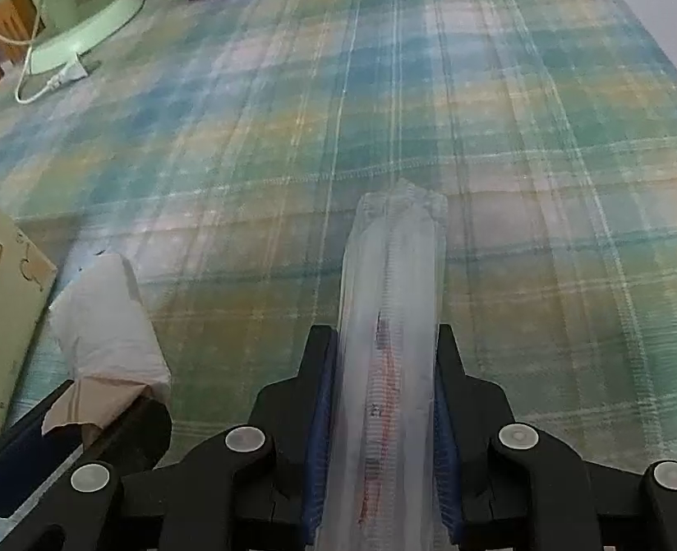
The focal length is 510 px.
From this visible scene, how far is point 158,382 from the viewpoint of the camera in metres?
0.141

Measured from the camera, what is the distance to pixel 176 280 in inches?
9.14

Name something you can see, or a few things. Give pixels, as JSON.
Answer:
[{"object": "clear plastic packet", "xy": [389, 340]}]

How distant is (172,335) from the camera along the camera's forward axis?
213 millimetres

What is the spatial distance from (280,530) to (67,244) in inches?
10.11

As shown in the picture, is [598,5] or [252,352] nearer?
[252,352]

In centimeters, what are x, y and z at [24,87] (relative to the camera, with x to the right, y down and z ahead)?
(-36.7, -20.1, 47.2)

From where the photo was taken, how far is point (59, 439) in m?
0.121

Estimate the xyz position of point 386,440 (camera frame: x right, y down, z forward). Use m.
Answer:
(0.009, 0.032, 0.095)

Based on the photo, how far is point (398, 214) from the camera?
0.124 m

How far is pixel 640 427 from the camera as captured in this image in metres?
0.141

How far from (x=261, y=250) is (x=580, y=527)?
0.190 metres

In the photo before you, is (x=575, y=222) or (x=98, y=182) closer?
(x=575, y=222)

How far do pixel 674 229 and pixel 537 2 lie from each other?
228mm

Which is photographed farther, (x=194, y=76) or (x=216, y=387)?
(x=194, y=76)

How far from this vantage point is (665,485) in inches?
2.44

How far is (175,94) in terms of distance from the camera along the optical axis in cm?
34.5

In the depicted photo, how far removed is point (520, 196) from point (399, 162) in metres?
0.062
